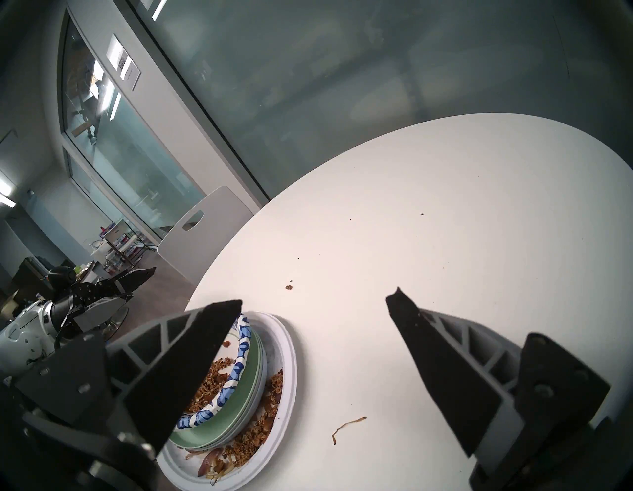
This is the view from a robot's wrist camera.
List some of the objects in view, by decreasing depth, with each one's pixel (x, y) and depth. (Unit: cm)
white plastic chair: [192, 244], 104.0 cm
brown food crumbs: [214, 381], 31.4 cm
green bowl: [201, 436], 24.2 cm

